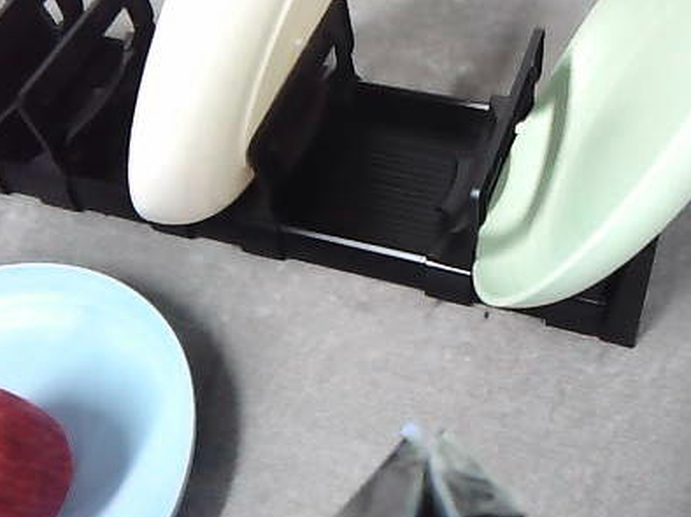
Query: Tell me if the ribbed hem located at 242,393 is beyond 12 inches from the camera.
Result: Not in frame
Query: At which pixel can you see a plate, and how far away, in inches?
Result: 83,367, 15.3 inches
